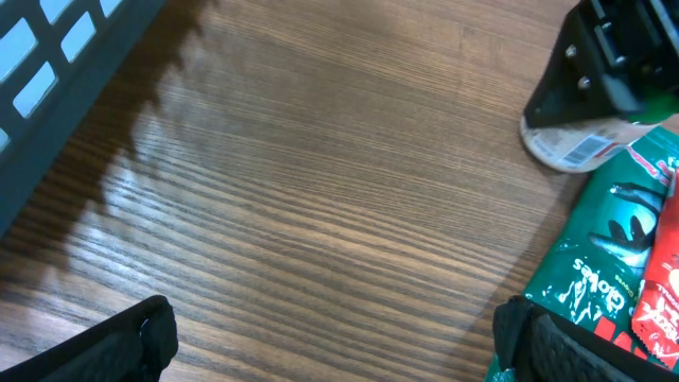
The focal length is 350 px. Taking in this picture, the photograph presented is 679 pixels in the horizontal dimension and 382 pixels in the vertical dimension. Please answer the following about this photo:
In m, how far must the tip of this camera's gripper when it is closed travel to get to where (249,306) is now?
0.101

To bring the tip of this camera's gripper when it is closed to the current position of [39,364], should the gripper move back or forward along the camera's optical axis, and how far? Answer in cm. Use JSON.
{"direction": "back", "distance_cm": 3.7}

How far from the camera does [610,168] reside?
0.838 ft

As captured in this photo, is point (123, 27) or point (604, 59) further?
point (123, 27)

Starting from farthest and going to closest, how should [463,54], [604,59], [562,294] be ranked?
[463,54] → [562,294] → [604,59]

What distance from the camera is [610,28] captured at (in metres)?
0.179

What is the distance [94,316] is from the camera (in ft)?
0.541

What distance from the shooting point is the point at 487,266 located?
0.218m

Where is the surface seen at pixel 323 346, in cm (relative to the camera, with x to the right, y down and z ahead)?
(-0.9, 8.0, 17.9)

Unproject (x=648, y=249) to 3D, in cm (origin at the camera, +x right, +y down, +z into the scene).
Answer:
(20.3, 3.8, 22.4)

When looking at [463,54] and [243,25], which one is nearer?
[243,25]

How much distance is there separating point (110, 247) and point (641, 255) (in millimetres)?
319

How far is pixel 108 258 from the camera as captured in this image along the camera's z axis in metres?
0.177

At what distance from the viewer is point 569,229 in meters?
0.224

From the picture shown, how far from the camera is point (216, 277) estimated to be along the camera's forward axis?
0.184 meters

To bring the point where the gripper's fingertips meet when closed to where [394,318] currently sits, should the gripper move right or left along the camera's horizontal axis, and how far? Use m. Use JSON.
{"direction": "right", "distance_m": 0.031}

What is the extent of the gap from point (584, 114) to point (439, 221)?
10.5 centimetres

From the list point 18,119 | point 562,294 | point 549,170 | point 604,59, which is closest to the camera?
point 18,119

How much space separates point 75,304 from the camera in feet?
0.543

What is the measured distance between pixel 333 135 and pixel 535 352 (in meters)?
0.184

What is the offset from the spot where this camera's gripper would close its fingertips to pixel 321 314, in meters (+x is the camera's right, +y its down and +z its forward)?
(-0.009, 0.033, 0.090)

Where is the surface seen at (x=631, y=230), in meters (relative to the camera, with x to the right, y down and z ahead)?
(0.197, 0.026, 0.230)

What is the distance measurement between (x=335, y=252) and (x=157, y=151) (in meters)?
0.125

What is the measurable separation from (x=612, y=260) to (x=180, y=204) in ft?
0.879

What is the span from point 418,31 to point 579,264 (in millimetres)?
230

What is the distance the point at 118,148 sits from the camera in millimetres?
205
